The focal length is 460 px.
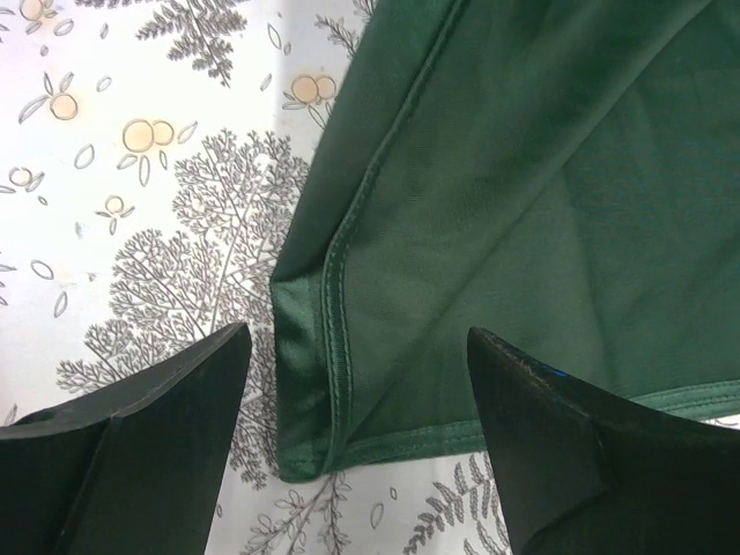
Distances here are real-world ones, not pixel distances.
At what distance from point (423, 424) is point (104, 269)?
120mm

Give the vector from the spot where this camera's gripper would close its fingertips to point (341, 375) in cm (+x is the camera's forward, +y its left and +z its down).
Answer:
(0.3, 0.5, 1.3)

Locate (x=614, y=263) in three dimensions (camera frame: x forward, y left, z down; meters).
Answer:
(0.188, -0.106, -0.008)

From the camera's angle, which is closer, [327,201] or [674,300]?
[327,201]

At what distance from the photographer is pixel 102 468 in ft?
0.217

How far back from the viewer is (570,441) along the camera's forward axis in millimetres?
77

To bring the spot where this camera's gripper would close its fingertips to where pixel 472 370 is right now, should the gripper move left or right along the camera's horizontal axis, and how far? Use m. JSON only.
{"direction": "right", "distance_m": 0.037}

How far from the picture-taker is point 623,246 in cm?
19.0

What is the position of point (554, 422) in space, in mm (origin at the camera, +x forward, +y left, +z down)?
(83, -36, 26)

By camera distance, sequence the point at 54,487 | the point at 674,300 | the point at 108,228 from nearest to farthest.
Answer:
the point at 54,487 → the point at 108,228 → the point at 674,300

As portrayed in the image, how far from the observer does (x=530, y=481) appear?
0.095m

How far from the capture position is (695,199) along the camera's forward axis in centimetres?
20.2

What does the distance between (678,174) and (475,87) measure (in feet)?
0.341

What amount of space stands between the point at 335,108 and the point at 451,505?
0.490 ft

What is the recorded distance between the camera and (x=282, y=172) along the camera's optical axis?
160mm

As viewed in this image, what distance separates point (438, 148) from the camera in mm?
170

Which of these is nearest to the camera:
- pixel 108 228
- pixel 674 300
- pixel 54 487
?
pixel 54 487

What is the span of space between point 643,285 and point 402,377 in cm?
11.4

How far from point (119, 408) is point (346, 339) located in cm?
8.5

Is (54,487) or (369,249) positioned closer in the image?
(54,487)

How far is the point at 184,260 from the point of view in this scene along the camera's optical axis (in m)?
0.150

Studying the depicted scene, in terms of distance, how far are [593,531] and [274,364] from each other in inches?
4.20

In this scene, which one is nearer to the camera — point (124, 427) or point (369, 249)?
point (124, 427)

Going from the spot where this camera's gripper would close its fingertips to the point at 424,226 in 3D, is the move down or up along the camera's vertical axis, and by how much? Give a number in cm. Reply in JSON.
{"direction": "up", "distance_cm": 3.8}

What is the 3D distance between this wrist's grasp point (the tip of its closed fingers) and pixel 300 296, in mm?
24

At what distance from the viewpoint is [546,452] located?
3.42 inches

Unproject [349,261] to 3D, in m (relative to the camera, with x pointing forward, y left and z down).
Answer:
(0.160, 0.004, -0.007)
